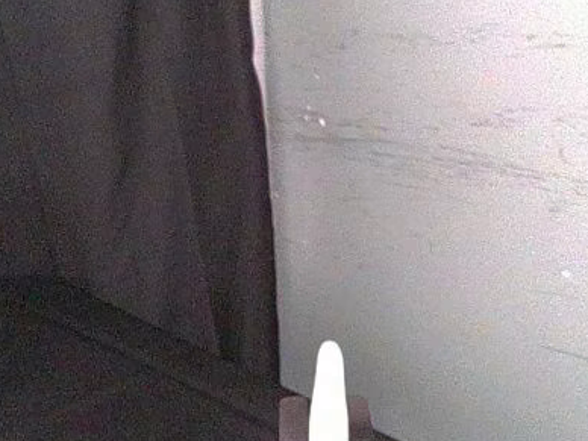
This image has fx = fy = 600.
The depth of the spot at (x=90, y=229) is 81.2 cm.
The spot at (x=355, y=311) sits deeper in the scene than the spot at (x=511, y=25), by 22.9 cm.
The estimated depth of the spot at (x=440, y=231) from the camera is 72.4 cm.
